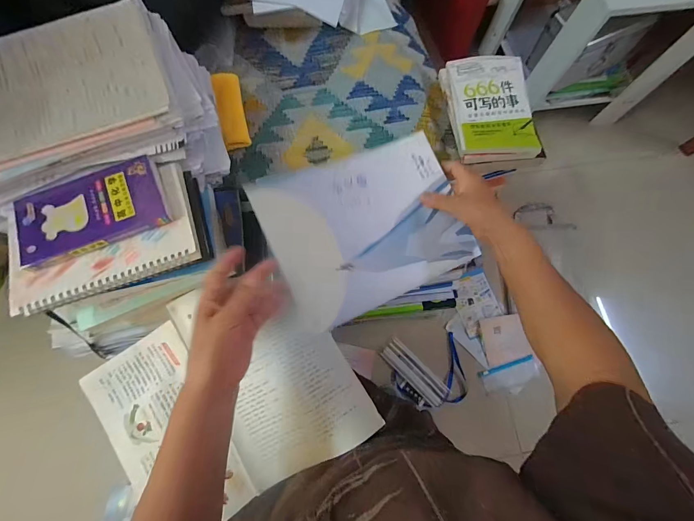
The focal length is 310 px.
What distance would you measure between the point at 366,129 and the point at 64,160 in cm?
44.8

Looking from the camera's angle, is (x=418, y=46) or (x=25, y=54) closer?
(x=25, y=54)

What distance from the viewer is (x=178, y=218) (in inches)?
15.30

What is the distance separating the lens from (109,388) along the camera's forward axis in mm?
441

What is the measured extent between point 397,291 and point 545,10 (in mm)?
1021

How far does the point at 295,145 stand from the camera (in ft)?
1.846

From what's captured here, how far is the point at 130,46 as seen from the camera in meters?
0.421

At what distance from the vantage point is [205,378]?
0.302 meters

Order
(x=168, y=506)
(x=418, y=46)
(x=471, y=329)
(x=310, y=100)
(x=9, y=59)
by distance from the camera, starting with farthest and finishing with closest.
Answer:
(x=471, y=329), (x=418, y=46), (x=310, y=100), (x=9, y=59), (x=168, y=506)

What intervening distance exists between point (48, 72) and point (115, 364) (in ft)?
1.325

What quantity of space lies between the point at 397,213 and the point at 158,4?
0.605 meters

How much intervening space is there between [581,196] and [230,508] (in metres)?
1.506

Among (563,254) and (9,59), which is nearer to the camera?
(9,59)

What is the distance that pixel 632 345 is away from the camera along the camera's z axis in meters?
1.085

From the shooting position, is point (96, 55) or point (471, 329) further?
point (471, 329)

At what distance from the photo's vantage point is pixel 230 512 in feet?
1.366

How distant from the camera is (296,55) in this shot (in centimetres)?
62.7

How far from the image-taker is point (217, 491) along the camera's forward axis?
306 mm

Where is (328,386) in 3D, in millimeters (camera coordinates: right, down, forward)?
(-26, 179, 437)

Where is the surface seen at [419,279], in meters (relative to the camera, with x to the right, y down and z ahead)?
(0.103, 0.028, 0.437)

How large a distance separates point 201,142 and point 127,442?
43.5 centimetres

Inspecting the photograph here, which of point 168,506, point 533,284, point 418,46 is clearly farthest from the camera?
point 418,46

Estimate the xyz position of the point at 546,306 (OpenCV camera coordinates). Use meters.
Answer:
(0.233, 0.053, 0.359)
